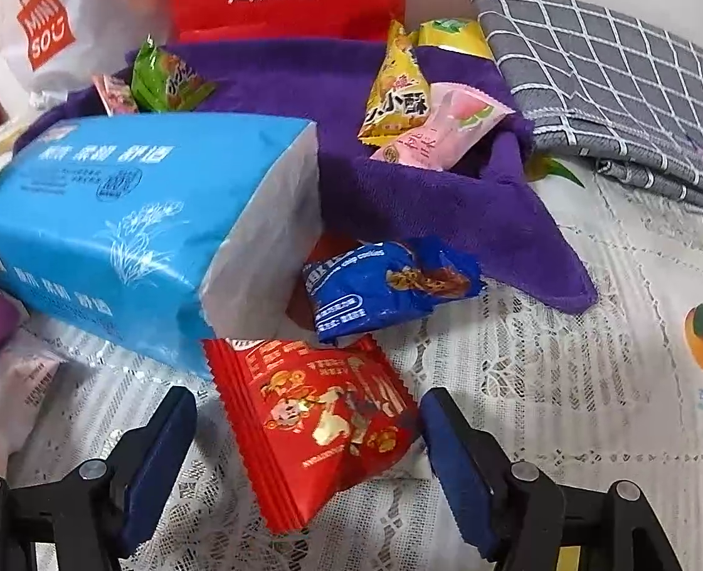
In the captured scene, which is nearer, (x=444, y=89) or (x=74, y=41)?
(x=444, y=89)

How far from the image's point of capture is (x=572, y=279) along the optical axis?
0.15 m

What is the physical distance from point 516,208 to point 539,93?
0.15 metres

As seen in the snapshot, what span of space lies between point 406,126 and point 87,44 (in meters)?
0.35

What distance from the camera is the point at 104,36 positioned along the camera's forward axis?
0.917 ft

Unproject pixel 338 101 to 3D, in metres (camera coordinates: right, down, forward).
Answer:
(-0.007, -0.138, 0.267)

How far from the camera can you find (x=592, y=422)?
117mm

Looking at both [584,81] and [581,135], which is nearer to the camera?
[581,135]

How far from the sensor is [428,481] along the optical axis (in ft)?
0.35

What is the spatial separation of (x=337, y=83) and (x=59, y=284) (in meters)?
0.26

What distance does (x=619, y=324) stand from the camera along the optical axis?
146 mm

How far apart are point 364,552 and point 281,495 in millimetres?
40

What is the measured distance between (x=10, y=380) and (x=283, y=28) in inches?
13.58

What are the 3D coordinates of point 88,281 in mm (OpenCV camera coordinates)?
(-82, -2, 101)

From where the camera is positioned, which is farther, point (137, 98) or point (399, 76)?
point (137, 98)

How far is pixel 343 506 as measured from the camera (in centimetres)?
10.2

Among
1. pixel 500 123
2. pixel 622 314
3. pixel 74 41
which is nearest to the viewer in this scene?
pixel 622 314

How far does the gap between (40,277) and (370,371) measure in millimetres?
127

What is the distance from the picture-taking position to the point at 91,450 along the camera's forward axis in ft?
0.34

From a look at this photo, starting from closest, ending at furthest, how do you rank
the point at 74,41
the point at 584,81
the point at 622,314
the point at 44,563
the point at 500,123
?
the point at 44,563 → the point at 622,314 → the point at 500,123 → the point at 584,81 → the point at 74,41

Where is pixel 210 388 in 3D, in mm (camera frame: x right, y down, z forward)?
(-48, 36, 124)

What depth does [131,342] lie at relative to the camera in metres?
0.12

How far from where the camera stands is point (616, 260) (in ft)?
0.56
